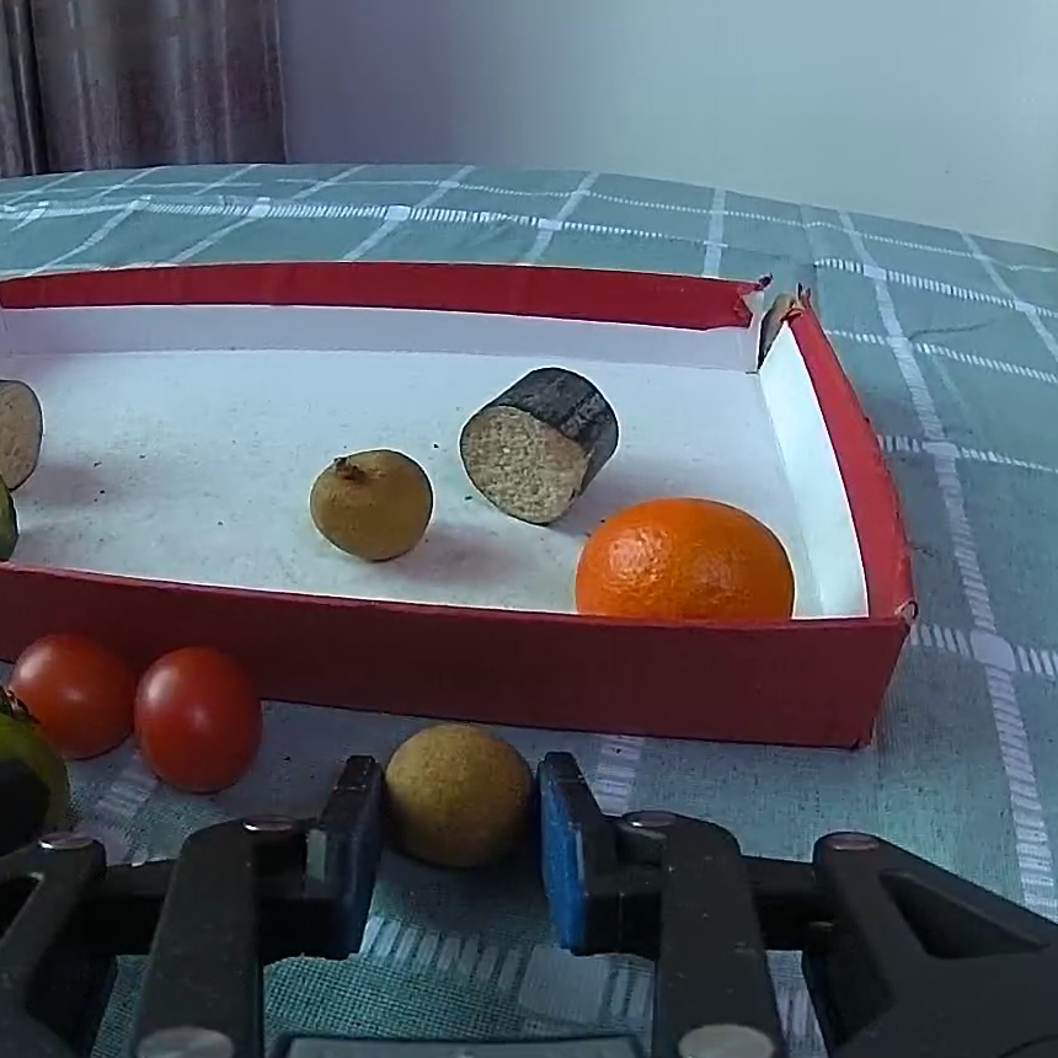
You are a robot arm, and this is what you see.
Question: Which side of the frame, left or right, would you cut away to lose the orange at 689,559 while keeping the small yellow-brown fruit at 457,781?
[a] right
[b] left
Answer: a

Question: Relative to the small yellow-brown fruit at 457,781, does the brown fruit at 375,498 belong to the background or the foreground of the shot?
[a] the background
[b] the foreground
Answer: a

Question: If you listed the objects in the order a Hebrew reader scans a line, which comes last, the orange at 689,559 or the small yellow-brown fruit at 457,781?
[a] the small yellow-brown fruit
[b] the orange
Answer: a

